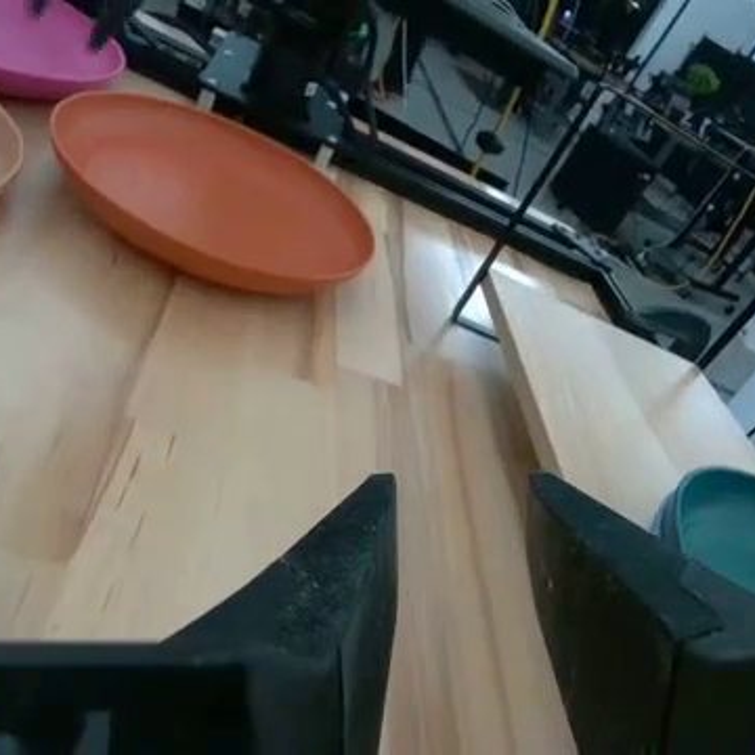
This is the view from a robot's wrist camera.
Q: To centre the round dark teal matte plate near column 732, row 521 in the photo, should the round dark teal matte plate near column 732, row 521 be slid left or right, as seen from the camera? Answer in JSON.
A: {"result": "left"}
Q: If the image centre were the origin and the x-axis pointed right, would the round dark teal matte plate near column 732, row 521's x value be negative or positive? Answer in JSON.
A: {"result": "positive"}
